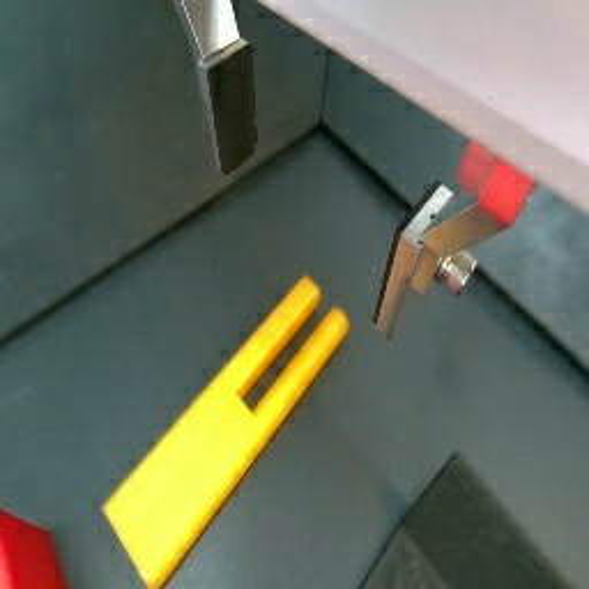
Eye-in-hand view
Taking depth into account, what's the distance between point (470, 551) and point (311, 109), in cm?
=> ~26.9 cm
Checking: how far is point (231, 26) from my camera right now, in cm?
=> ~14.8 cm
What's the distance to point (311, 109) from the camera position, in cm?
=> ~31.7 cm
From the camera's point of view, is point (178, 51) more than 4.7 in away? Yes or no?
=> yes
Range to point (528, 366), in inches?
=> ~9.5 in
